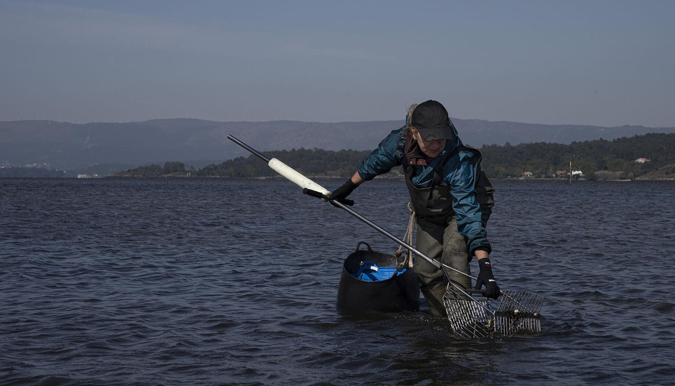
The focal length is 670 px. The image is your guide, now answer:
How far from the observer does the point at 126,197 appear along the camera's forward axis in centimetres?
5509

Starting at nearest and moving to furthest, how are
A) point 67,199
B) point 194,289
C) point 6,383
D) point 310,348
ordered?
point 6,383
point 310,348
point 194,289
point 67,199

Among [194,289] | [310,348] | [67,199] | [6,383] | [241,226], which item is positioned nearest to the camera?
[6,383]

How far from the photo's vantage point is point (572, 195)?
6948 centimetres

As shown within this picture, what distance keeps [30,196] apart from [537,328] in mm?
51393

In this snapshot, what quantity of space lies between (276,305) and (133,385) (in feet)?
12.4

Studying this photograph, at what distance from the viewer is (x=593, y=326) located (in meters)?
8.34

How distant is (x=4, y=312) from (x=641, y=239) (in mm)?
17065

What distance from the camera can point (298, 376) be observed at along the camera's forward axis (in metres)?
6.30

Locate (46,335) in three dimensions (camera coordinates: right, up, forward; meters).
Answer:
(-3.30, -1.61, 7.54)

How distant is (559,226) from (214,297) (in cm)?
1785

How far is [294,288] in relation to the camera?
36.4 feet

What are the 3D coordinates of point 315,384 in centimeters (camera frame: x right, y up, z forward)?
(-20, -174, 609)

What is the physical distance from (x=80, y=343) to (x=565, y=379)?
5.02 metres

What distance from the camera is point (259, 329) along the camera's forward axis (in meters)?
8.08

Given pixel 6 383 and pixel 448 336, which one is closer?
pixel 6 383

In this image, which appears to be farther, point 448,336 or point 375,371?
point 448,336

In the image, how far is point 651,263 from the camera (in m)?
14.0

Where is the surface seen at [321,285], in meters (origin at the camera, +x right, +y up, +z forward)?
(-0.27, -1.57, 11.41)

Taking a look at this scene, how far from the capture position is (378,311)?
901 cm

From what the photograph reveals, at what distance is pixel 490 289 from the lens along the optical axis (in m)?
6.18

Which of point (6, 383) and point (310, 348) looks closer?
point (6, 383)

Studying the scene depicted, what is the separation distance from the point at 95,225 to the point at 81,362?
18.2 metres
